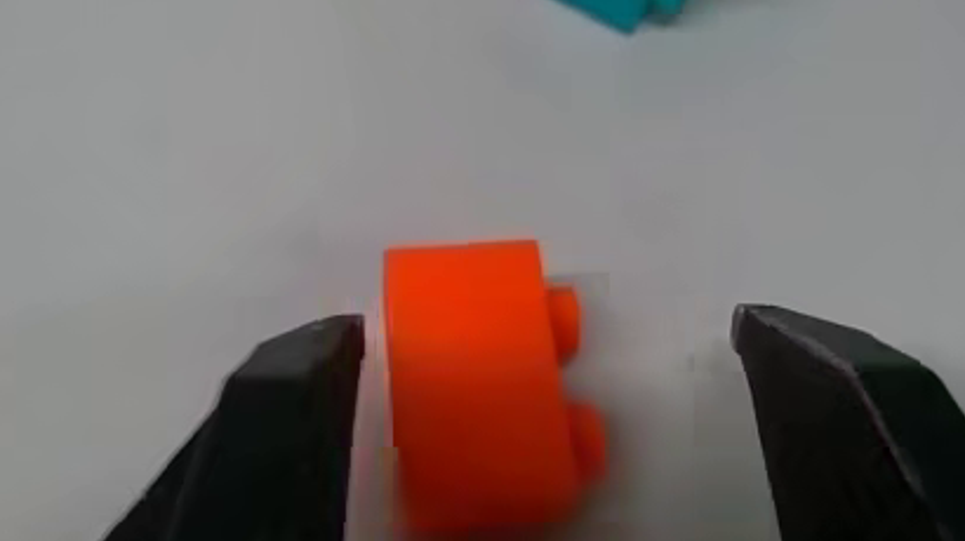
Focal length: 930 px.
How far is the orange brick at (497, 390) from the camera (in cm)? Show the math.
Actual size ≈ 1.9 cm
Edges: (390, 399), (564, 385)
Size in pixels = √((564 − 390)² + (399 − 385)²) = 175 px
Distance from the camera = focal length × actual size ÷ size in pixels = 930 × 1.9 ÷ 175 = 10.1 cm
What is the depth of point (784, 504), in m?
0.09
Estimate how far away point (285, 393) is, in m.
0.08
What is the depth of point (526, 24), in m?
0.16
